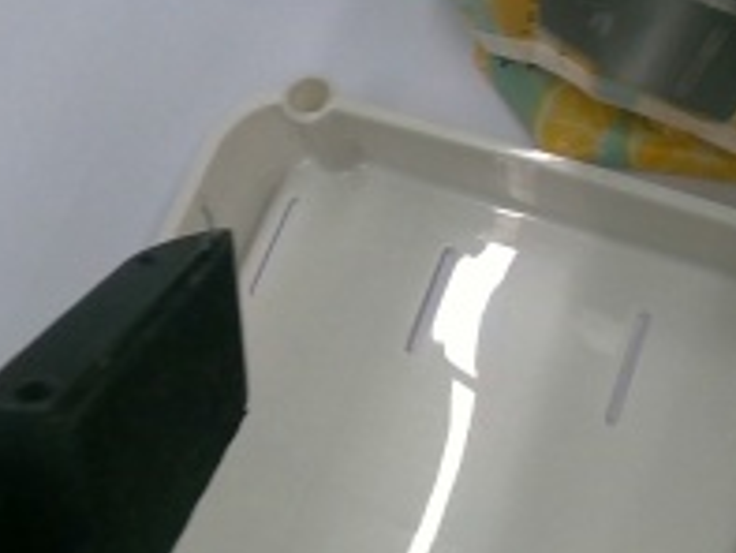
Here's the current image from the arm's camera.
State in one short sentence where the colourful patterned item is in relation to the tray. The colourful patterned item is next to the tray, just outside its rim.
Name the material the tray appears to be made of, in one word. Plastic
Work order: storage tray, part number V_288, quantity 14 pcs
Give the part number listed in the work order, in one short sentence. The part number is V_288.
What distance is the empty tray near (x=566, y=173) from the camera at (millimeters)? ~221 millimetres
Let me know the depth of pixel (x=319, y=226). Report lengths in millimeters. ~269 millimetres
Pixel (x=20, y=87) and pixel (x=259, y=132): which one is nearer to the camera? Pixel (x=259, y=132)
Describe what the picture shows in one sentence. A black gripper part reaches over a shiny off-white tray with slots in its base, with a colourful yellow, orange and teal patterned item near the top right.
